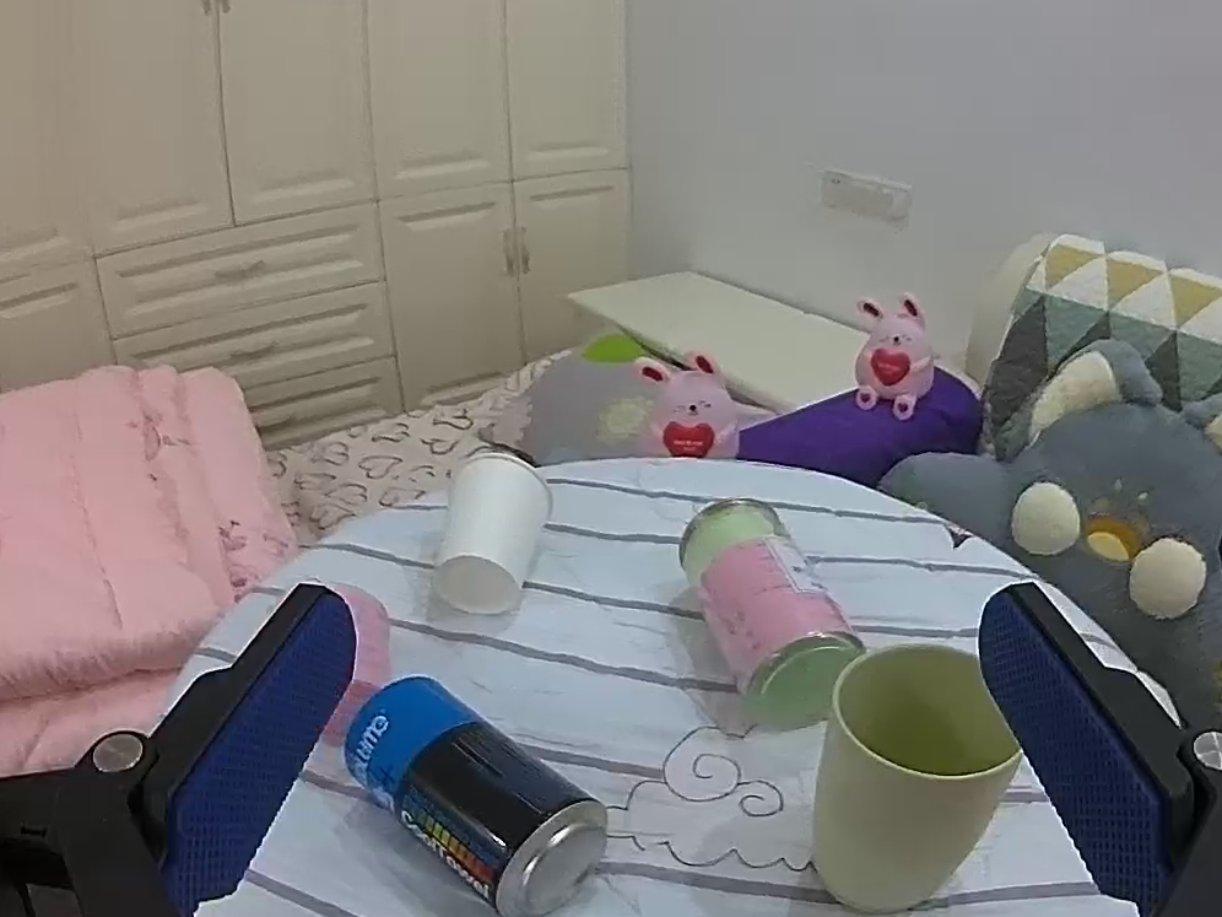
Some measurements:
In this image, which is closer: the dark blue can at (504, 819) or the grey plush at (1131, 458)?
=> The dark blue can, it seems.
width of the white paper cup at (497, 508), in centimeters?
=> Something like 6cm.
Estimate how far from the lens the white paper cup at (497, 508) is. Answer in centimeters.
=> The depth is 45cm.
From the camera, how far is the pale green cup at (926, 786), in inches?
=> Close to 8in.
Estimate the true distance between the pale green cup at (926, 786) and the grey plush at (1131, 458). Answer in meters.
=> About 0.74m apart.
